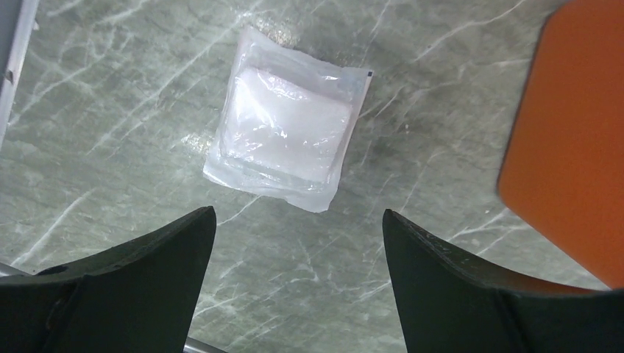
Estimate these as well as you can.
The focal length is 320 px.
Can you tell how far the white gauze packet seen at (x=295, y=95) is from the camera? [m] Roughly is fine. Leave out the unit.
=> 0.20
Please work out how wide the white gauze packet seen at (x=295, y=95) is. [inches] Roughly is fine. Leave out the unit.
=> 3
